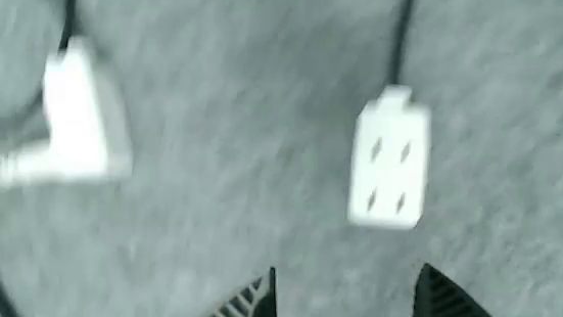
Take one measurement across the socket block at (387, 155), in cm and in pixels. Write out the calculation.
Physical size ≈ 3.1 cm
Edges: (353, 152), (427, 160)
Size in the image = √((427 − 353)² + (160 − 152)²) = 74 px
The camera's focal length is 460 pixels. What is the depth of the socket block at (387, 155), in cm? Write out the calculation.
Distance from the camera = focal length × physical size / size in the image = 460 × 3.1 / 74 = 19.3 cm
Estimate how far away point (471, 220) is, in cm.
20.9
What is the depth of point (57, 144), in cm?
19.4
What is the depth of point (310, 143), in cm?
21.2
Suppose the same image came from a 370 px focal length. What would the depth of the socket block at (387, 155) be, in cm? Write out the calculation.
Distance from the camera = focal length × physical size / size in the image = 370 × 3.1 / 74 = 15.5 cm
